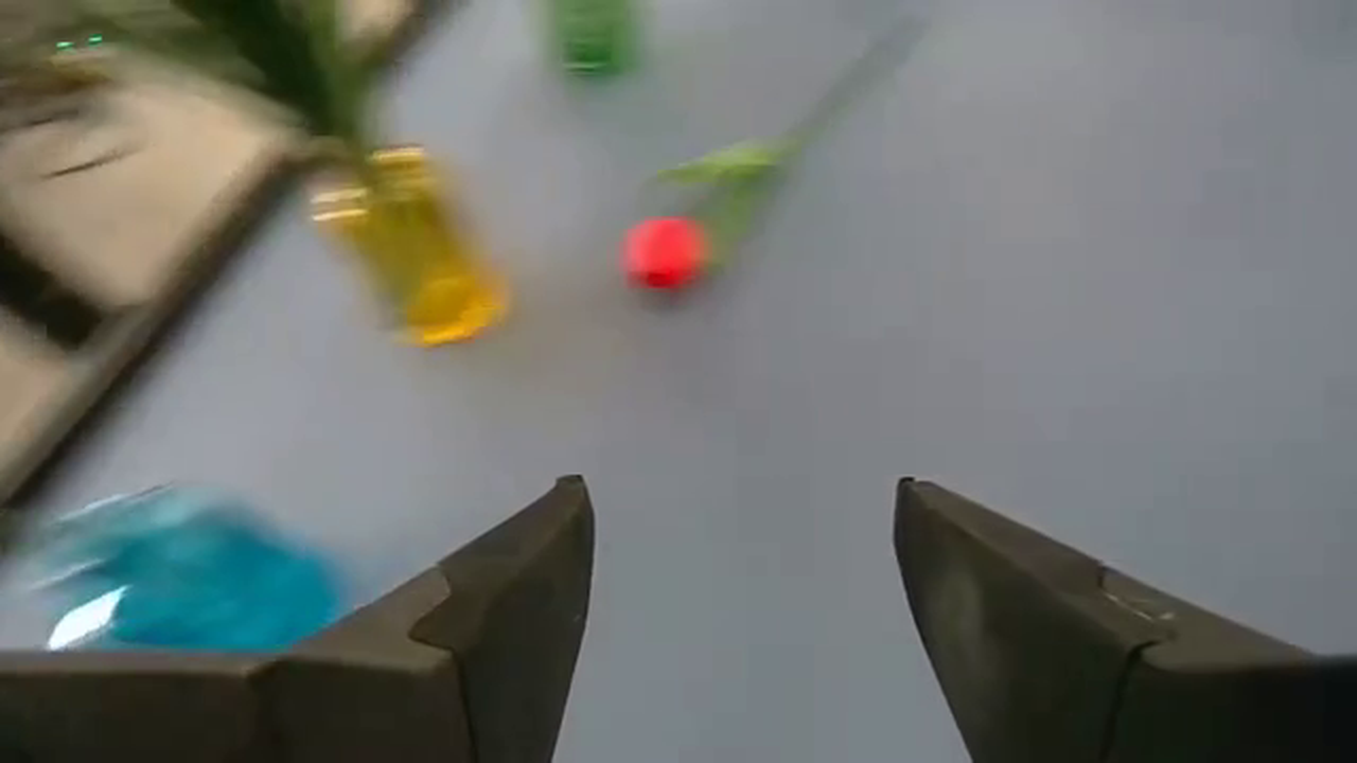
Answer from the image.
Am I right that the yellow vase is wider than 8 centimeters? No.
